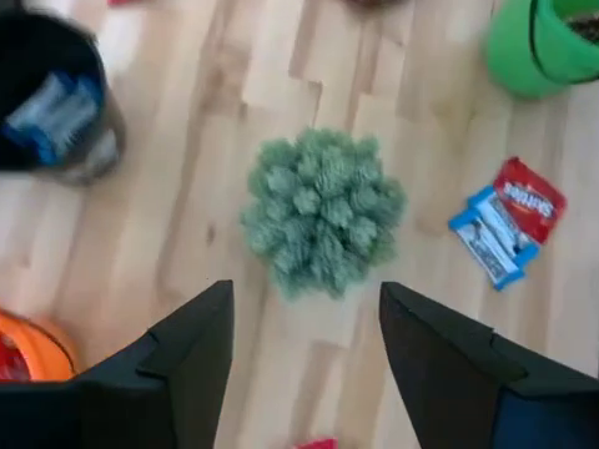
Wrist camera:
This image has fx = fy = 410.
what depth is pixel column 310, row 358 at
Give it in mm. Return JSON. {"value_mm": 427}
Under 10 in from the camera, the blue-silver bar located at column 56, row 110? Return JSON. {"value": false}
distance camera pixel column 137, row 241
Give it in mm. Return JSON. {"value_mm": 423}
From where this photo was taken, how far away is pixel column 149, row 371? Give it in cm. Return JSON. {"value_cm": 5.9}
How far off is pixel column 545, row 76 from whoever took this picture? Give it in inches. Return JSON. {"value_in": 16.3}
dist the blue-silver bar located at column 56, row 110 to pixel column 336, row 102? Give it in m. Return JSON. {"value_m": 0.305}
